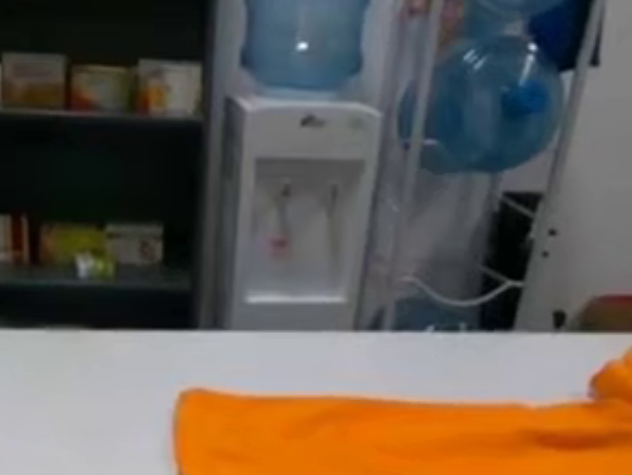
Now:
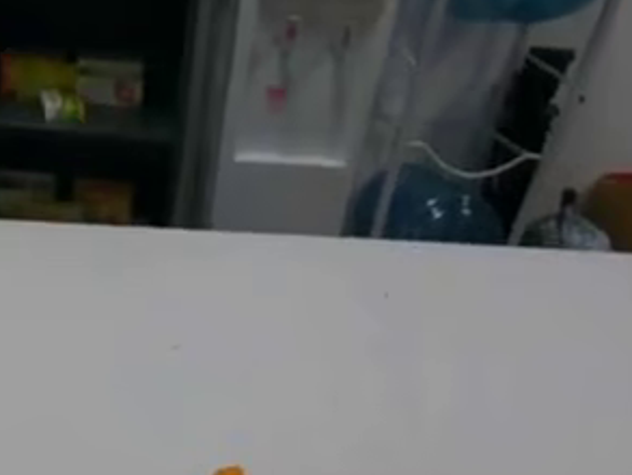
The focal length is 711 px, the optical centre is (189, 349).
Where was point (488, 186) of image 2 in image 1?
[484, 313]
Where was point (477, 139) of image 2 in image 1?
[467, 273]
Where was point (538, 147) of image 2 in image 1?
[520, 276]
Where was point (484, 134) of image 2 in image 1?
[472, 269]
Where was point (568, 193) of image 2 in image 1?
[558, 315]
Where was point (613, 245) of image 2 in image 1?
hidden
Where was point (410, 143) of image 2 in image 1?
[403, 278]
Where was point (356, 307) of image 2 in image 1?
[313, 376]
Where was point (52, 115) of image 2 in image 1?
[85, 273]
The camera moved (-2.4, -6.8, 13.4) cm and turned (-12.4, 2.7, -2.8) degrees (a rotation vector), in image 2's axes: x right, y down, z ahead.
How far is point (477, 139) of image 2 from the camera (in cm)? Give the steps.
In image 1: (467, 273)
Lens distortion: small
With the camera's turn undone = (467, 273) rotated by (12.4, -2.7, 2.8) degrees = (448, 128)
Shift in x = 448 − 477 = -29 px
Pixels from centre = 448 − 189 = 259 px
Depth = (focal length × move right − pixels from centre × move ahead) / shift = (711 × (-2.4) − 259 × 13.4) / (-29) = (-1706.4 − 3470.6) / (-29) = -5177 / (-29) = 178.5 cm
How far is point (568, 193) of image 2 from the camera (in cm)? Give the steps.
In image 1: (558, 315)
Lens distortion: small
With the camera's turn undone = (558, 315) rotated by (12.4, -2.7, 2.8) degrees = (532, 177)
Shift in x = 532 − 568 = -36 px
Pixels from centre = 532 − 189 = 343 px
Depth = (focal length × move right − pixels from centre × move ahead) / shift = (711 × (-2.4) − 343 × 13.4) / (-36) = (-1706.4 − 4596.2) / (-36) = -6302.6 / (-36) = 175.1 cm
